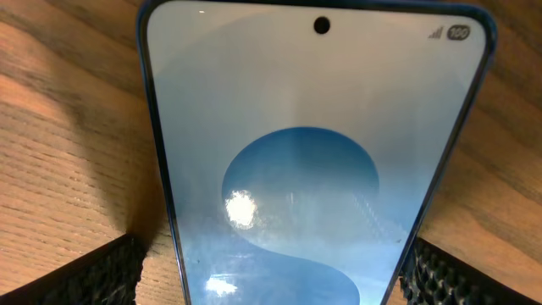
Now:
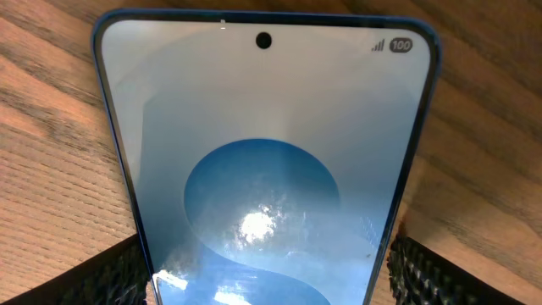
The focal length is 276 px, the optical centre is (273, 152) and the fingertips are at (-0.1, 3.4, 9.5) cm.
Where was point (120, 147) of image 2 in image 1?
[156, 136]
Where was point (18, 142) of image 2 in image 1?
[43, 130]
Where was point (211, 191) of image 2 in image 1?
[250, 180]
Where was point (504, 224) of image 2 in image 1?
[524, 209]
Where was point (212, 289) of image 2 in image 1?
[242, 277]
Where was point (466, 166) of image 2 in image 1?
[497, 154]
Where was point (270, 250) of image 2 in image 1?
[302, 238]
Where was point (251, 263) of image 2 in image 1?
[283, 251]
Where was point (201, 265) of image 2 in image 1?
[232, 254]
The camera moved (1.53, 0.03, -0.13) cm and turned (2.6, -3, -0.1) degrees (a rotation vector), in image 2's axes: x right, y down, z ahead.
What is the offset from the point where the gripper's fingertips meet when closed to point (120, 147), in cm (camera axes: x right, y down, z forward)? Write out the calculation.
Match in image 1: (156, 136)
Lens distortion: small
With the camera's turn undone = (156, 136) rotated by (-2.6, 3, 0.1) degrees = (173, 149)
Parallax in x = 173 - 120 = 53 px
Pixels from centre = 173 - 273 = -100 px
Depth = (focal length * move right - pixels from centre * move ahead) / parallax = (276 * 1.53 - (-100) * (-0.13)) / 53 = (422.28 - 13) / 53 = 409.28 / 53 = 7.7 cm
Right of the camera = (x - centre x) * depth / focal length = (120 - 273) * 7.7 / 276 = -4.3 cm
Down from the camera = (y - centre y) * depth / focal length = (147 - 152) * 7.7 / 276 = -0.1 cm
From the fingertips = (right, down, depth) - fingertips = (-4.3, -0.1, 7.7) - (-0.1, 3.4, 9.5) = (-4.2, -3.5, -1.8) cm
If I closed now, would that point be between the fingertips? no
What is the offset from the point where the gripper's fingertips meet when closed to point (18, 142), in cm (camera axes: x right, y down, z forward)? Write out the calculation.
Match in image 1: (43, 130)
Lens distortion: small
With the camera's turn undone = (43, 130) rotated by (-2.6, 3, 0.1) degrees = (67, 143)
Parallax in x = 67 - 18 = 49 px
Pixels from centre = 67 - 273 = -206 px
Depth = (focal length * move right - pixels from centre * move ahead) / parallax = (276 * 1.53 - (-206) * (-0.13)) / 49 = (422.28 - 26.78) / 49 = 395.5 / 49 = 8.1 cm
Right of the camera ~ -7.6 cm
Down from the camera ~ -0.3 cm
From the fingertips = (right, down, depth) - fingertips = (-7.6, -0.3, 8.1) - (-0.1, 3.4, 9.5) = (-7.5, -3.7, -1.4) cm
If I closed now, would that point be between the fingertips? no
